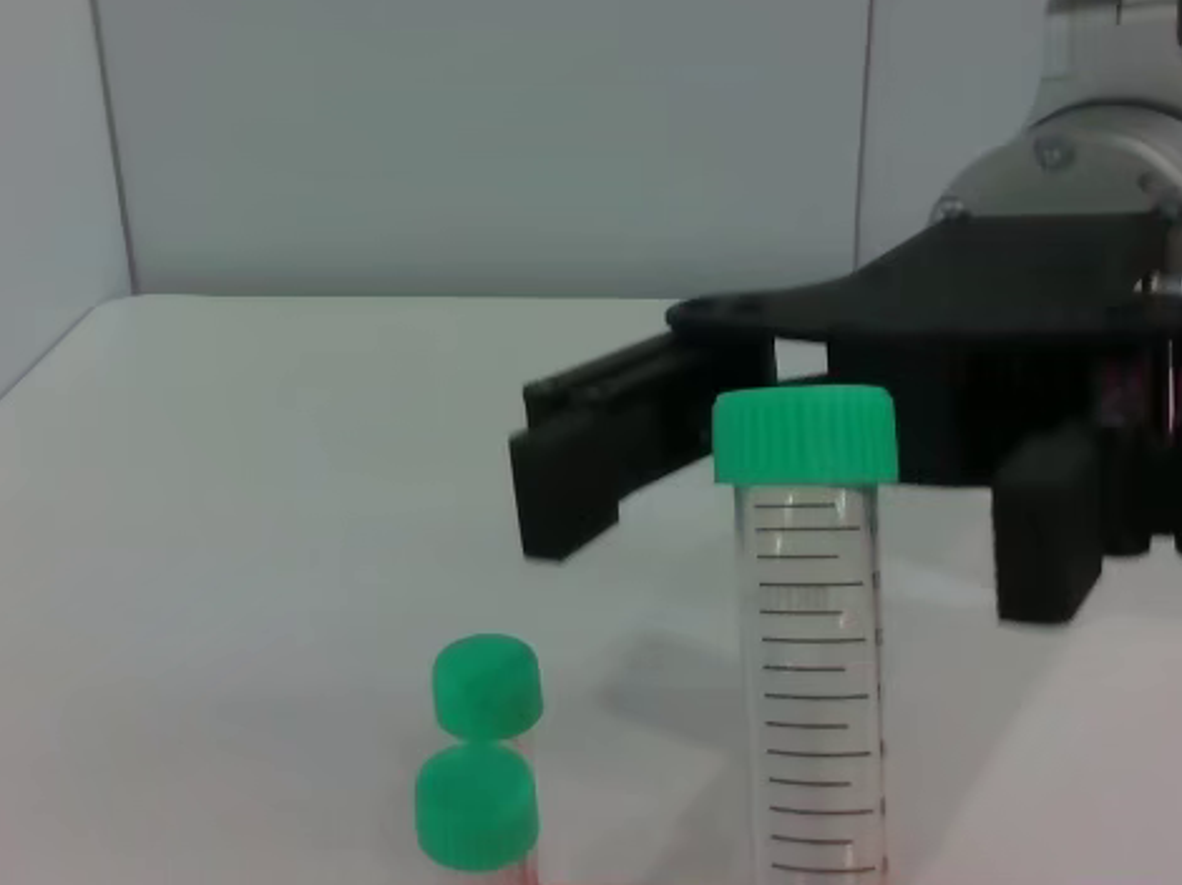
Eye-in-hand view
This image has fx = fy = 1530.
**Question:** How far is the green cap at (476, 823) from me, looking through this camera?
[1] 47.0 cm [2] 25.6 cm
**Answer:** 2

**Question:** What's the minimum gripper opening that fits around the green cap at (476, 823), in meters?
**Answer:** 0.020 m.

